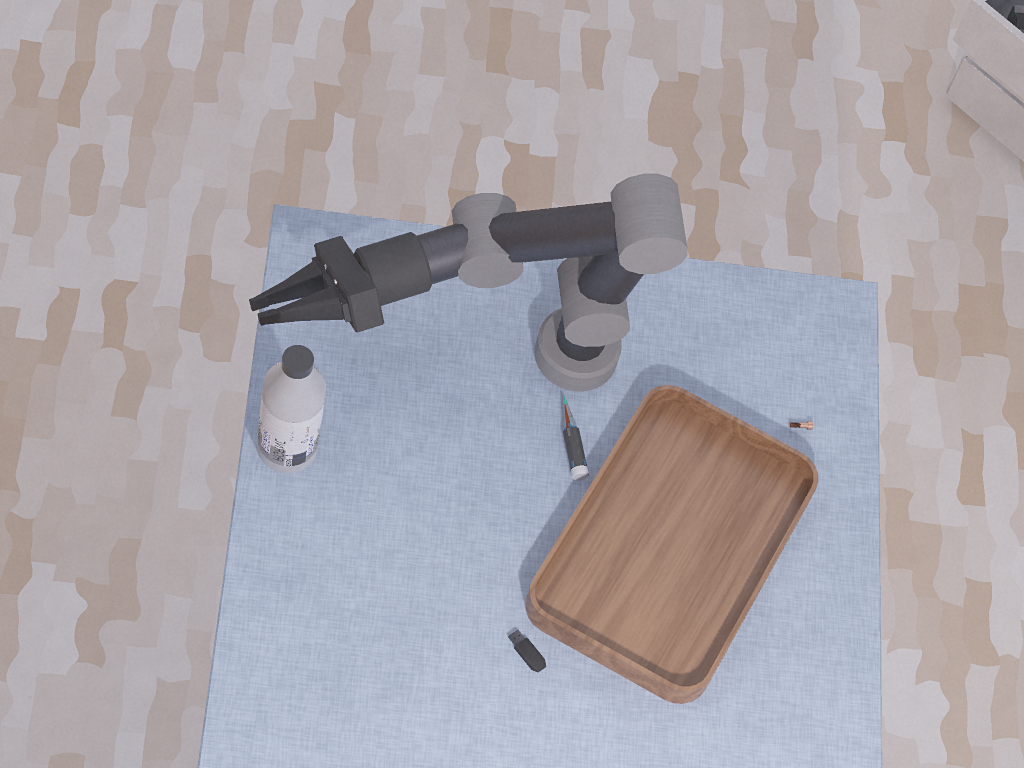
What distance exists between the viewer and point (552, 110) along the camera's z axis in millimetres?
3782

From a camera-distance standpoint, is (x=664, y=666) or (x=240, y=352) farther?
(x=240, y=352)

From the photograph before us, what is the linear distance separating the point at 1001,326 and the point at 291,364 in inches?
63.17

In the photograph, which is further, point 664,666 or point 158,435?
point 158,435

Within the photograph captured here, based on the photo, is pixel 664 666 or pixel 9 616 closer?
pixel 664 666

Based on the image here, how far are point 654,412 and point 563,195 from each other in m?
1.14

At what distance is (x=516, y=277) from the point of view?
255.1 centimetres

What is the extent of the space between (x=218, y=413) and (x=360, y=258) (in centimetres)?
99.7

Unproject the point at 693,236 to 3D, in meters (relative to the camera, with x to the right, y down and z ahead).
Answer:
(0.264, -0.215, 3.704)

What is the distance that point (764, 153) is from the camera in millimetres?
3796

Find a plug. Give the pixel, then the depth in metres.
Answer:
[527, 651], 2.458 metres

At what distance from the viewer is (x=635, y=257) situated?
2.41 metres

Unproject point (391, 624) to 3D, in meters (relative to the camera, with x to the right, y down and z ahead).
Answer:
(-0.117, 0.233, 2.461)

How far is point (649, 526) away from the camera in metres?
2.55

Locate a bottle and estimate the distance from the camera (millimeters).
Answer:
[291,412], 2420 millimeters

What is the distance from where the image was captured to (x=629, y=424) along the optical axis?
8.438ft

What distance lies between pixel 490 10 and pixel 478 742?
1.71 meters

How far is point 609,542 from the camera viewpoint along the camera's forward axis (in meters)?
2.53

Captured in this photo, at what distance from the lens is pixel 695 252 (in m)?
3.69
